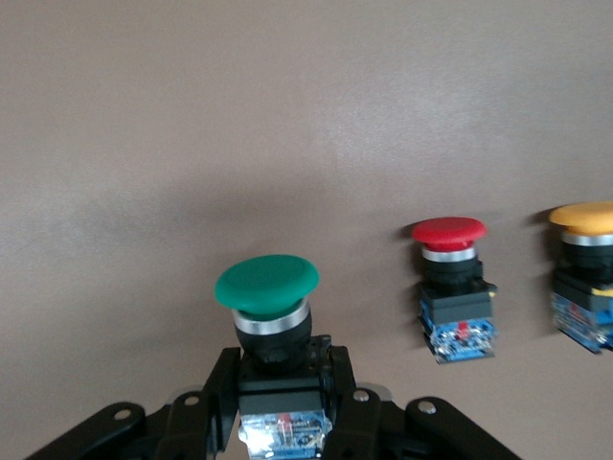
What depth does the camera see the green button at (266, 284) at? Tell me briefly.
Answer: The depth is 135 millimetres.
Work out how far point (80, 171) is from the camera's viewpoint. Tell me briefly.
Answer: 222 millimetres from the camera.
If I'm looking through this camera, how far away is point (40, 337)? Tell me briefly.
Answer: I'd estimate 241 millimetres.
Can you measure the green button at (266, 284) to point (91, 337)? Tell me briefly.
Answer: Approximately 173 millimetres.
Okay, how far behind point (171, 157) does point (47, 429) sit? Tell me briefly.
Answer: Close to 34 millimetres.
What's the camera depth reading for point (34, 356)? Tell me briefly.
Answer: The depth is 244 millimetres.
